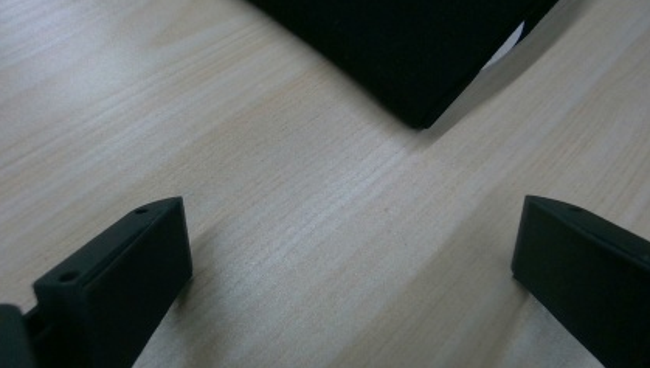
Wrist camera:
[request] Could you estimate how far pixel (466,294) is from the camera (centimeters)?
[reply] Approximately 10.0 cm
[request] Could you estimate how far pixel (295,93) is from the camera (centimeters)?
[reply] Approximately 13.3 cm
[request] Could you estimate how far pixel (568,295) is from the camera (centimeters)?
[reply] Approximately 7.3 cm
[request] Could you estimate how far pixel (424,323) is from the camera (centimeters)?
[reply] Approximately 9.6 cm
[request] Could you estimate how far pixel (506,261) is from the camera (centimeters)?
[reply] Approximately 10.4 cm
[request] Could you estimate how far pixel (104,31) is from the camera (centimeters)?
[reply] Approximately 14.8 cm
